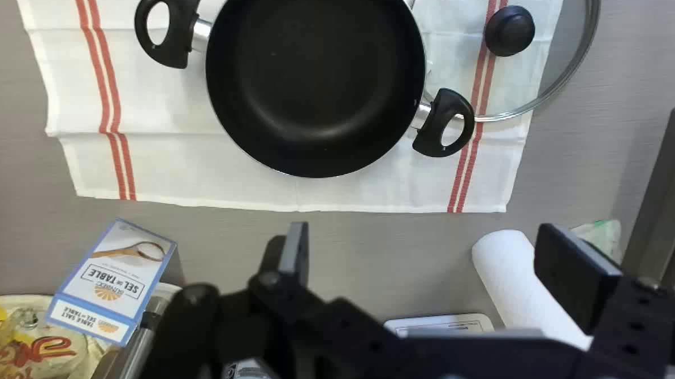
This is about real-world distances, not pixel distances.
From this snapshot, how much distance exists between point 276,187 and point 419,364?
0.572 m

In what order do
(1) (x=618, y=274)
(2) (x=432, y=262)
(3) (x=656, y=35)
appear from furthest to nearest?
(2) (x=432, y=262) → (3) (x=656, y=35) → (1) (x=618, y=274)

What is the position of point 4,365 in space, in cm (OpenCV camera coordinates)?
(-60.4, 32.1, 76.1)

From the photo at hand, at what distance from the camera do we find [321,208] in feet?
2.161

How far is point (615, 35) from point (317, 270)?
558 millimetres

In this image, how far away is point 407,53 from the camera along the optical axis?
0.496 m

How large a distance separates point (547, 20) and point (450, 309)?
511mm

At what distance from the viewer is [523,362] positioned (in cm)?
8.8

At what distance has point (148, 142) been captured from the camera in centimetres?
58.8

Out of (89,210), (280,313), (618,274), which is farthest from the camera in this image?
(89,210)

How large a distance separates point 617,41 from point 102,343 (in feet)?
3.138

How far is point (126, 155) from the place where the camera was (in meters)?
0.596

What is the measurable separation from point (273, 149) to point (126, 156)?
0.719 feet

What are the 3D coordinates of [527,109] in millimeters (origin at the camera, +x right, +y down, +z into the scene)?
(268, -114, 584)

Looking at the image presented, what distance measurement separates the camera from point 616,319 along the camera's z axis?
0.092 meters

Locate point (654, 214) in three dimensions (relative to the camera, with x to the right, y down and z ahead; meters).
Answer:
(0.508, 0.040, 0.659)

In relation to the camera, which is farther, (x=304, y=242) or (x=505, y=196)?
(x=505, y=196)

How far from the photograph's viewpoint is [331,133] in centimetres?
59.6

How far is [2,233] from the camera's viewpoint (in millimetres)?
651

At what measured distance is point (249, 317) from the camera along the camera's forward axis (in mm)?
109

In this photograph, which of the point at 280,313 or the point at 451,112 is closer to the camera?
the point at 280,313

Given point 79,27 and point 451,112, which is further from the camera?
point 79,27

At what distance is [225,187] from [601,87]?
0.563m
